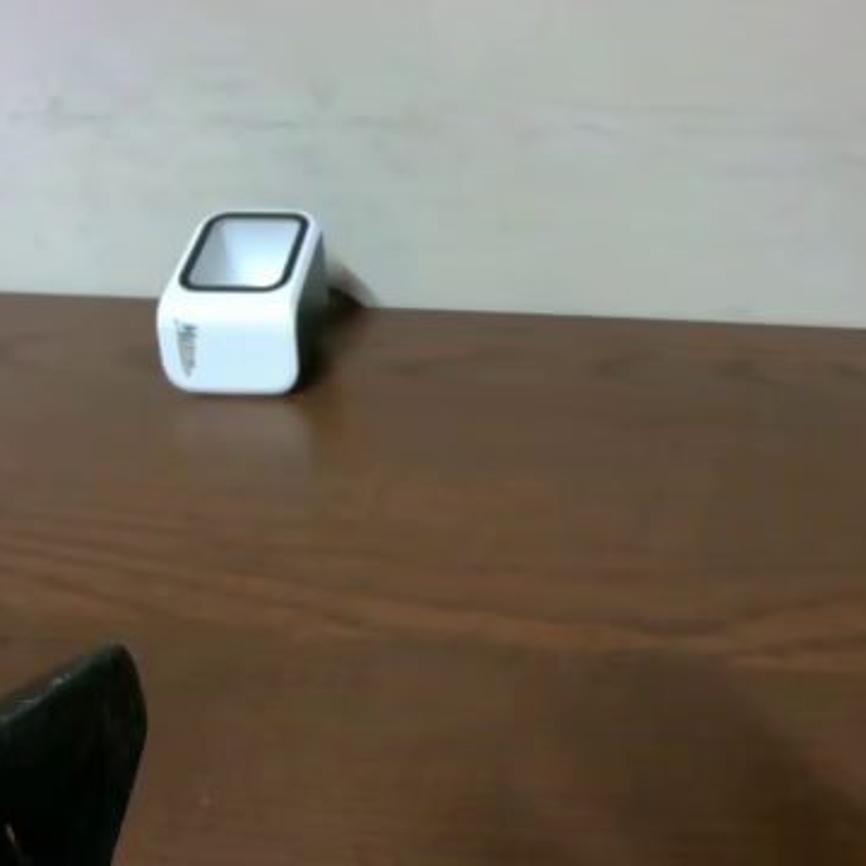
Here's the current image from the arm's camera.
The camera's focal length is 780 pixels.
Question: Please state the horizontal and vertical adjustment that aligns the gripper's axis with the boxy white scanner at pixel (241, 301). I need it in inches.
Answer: left by 6.8 inches; down by 2.1 inches

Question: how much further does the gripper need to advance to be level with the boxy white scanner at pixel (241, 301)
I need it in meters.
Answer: roughly 0.386 meters

